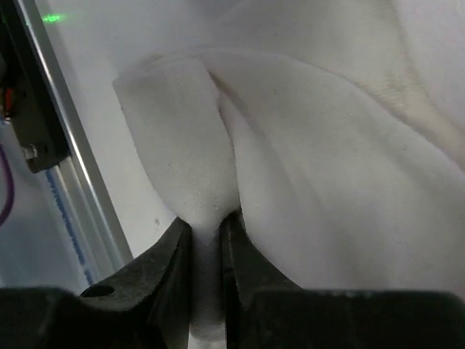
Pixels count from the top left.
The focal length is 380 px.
### Of the two sideways gaps around the aluminium rail at (68, 135), is the gap to the left border the larger one?
no

### Would the claim 'the plain white sock at (339, 135) sits to the left of the aluminium rail at (68, 135) from the camera's view' be accurate?
no

